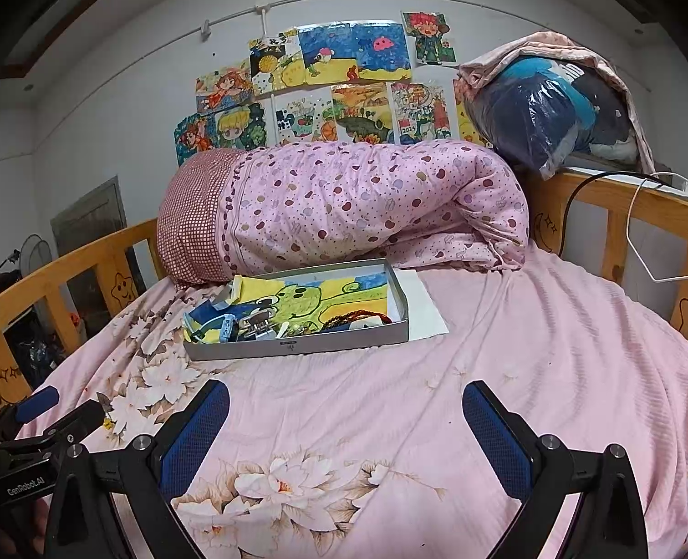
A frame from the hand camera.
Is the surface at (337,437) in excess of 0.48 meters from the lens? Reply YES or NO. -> NO
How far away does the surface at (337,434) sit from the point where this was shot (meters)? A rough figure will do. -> It's about 0.24 meters away.
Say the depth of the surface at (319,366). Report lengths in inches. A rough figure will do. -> 13 inches.
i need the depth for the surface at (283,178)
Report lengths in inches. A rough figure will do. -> I'd say 24 inches.
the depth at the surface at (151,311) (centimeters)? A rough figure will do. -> 57 centimeters.
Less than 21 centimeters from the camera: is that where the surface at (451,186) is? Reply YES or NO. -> NO
